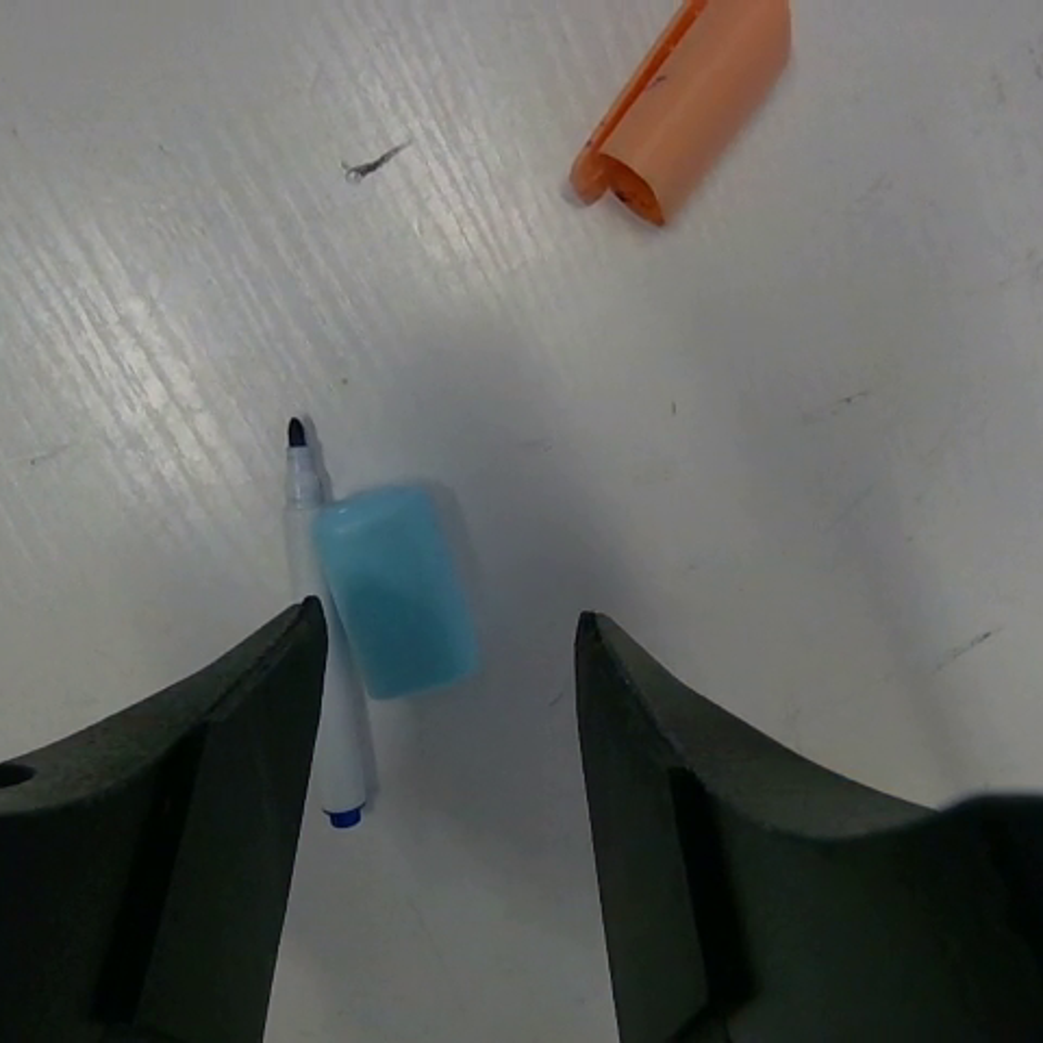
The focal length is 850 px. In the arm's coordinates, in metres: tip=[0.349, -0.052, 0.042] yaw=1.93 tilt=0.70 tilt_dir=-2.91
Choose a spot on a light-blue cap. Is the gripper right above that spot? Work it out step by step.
Light-blue cap: at (396, 587)
Spot straight below the gripper: (444, 600)
Offset right in the image ≈ -0.010 m
Offset up in the image ≈ 0.003 m
Image right, in the arm's axes = (cos(yaw), sin(yaw)) = (cos(1.93), sin(1.93)) = (-0.352, 0.936)
Image up, in the arm's axes = (-sin(yaw), cos(yaw)) = (-0.936, -0.352)
Move = offset right * image right + offset up * image up = -0.010 * (-0.352, 0.936) + 0.003 * (-0.936, -0.352) = (0.001, -0.010) m
Goal = tip + move = (0.349, -0.052) + (0.001, -0.010) = (0.350, -0.062) m
Length of the move = sqrt(0.001^2 + (-0.010)^2) = 0.010 m
Lined up (within 0.02 m)? 0.010 < 0.02, so yes
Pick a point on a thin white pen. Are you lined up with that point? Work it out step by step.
Thin white pen: at (342, 744)
Spot straight below the gripper: (444, 600)
Offset right in the image ≈ -0.022 m
Offset up in the image ≈ -0.038 m
Image right, in the arm's axes = (cos(yaw), sin(yaw)) = (cos(1.93), sin(1.93)) = (-0.352, 0.936)
Image up, in the arm's axes = (-sin(yaw), cos(yaw)) = (-0.936, -0.352)
Move = offset right * image right + offset up * image up = -0.022 * (-0.352, 0.936) + (-0.038) * (-0.936, -0.352) = (0.043, -0.007) m
Goal = tip + move = (0.349, -0.052) + (0.043, -0.007) = (0.392, -0.059) m
Length of the move = sqrt(0.043^2 + (-0.007)^2) = 0.044 m
Lined up (within 0.02 m)? 0.044 >= 0.02, so no
